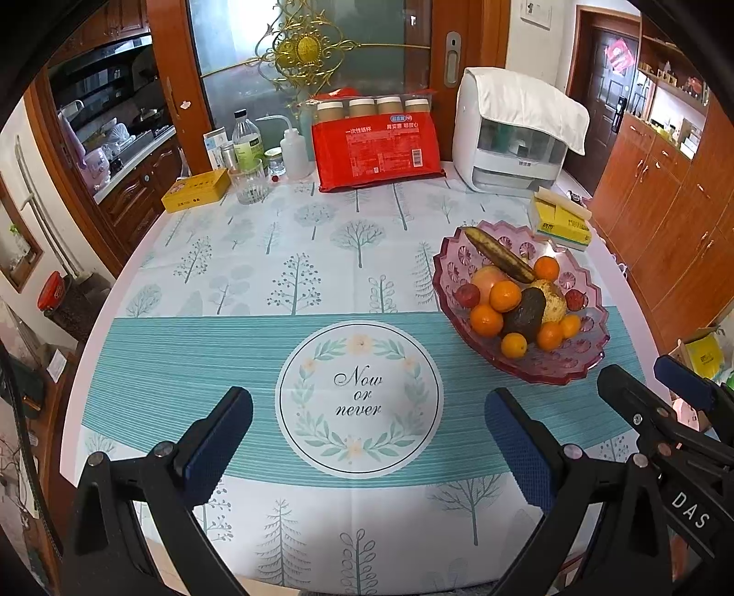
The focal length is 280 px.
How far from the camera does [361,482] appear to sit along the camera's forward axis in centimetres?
26.5

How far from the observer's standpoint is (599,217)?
1540 mm

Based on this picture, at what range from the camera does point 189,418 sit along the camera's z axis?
0.987ft

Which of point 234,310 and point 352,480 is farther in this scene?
point 234,310

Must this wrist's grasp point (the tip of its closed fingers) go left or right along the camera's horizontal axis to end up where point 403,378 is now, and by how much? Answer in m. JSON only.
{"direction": "right", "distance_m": 0.046}

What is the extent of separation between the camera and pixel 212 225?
0.536 meters

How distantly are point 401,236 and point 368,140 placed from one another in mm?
230

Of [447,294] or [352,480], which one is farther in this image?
[447,294]

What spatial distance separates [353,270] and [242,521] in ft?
1.267

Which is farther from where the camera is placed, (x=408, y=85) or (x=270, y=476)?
(x=408, y=85)

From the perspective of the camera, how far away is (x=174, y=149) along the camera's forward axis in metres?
1.321

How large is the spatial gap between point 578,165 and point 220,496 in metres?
3.538

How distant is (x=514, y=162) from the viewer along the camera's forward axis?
18.89 inches

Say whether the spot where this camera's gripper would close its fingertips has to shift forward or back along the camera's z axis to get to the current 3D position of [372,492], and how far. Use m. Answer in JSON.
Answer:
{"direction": "forward", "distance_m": 0.127}

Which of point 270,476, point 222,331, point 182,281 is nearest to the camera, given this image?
point 270,476

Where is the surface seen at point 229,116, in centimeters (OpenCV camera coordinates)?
(-37.3, -53.6, 57.2)

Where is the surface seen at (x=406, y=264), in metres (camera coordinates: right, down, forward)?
(0.066, -0.074, 0.445)

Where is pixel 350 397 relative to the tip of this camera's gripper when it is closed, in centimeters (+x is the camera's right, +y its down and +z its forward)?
(-1.7, 6.7, 19.2)

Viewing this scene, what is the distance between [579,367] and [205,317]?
530mm

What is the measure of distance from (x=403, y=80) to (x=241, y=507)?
90.4cm

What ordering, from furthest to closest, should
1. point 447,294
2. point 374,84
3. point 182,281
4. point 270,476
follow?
point 374,84 > point 182,281 > point 447,294 > point 270,476

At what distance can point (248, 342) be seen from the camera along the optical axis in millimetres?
369

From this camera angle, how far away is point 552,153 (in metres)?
0.466

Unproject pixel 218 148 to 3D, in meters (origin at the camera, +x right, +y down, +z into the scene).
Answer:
(-0.399, -0.440, 0.597)

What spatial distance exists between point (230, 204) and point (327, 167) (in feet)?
0.826

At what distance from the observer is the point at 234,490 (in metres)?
0.252

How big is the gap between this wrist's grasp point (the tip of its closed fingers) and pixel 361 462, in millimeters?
198
